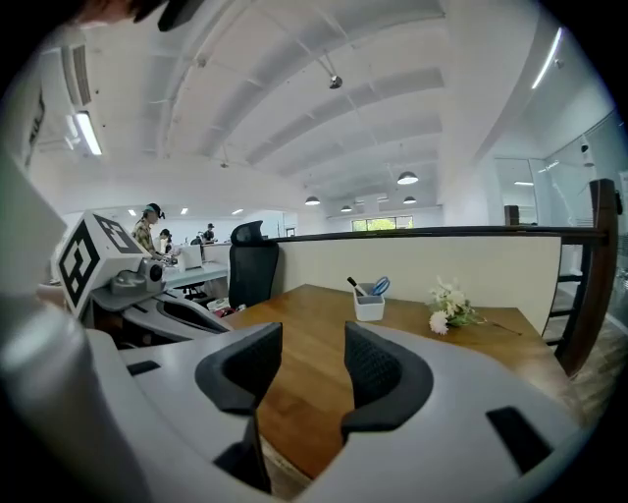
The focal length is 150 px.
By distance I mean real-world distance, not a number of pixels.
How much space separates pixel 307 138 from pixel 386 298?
4172mm

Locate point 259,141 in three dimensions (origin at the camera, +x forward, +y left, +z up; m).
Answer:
(3.263, 1.372, 2.811)

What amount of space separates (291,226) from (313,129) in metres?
3.556

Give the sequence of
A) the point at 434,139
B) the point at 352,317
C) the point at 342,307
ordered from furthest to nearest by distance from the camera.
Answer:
the point at 434,139, the point at 342,307, the point at 352,317

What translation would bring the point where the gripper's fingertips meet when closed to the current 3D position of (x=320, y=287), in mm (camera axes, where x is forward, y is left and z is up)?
(688, -52, -153)

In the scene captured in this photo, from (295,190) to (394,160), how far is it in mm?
3790

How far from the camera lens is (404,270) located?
54.4cm

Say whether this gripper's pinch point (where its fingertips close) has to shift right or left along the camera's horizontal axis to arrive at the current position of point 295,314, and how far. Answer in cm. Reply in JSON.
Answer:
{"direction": "left", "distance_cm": 5.4}

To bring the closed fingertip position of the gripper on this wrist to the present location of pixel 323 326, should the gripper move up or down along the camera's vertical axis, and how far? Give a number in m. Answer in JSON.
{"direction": "down", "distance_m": 0.190}

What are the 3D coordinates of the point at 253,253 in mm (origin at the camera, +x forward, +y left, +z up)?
(999, 410, -31)

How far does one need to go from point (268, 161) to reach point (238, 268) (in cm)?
441.7

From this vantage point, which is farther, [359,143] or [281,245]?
[359,143]

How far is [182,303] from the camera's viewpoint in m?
0.122

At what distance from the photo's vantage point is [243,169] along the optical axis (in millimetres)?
4276

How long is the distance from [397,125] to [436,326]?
426.8cm

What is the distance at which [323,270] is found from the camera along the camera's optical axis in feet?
2.608

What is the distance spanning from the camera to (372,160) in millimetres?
4130

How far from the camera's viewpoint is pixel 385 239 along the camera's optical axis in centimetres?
59.2

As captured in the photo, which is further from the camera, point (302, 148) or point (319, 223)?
point (319, 223)

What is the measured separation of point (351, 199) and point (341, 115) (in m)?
3.709

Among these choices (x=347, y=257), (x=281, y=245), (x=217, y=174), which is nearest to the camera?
(x=347, y=257)

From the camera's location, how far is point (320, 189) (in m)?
5.961

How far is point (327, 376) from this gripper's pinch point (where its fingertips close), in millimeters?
253

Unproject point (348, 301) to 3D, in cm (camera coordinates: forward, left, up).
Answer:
(60.0, -15.5, -21.8)

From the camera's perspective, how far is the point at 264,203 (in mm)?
4971

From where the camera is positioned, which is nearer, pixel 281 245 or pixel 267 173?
pixel 281 245

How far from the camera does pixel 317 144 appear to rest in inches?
141.82
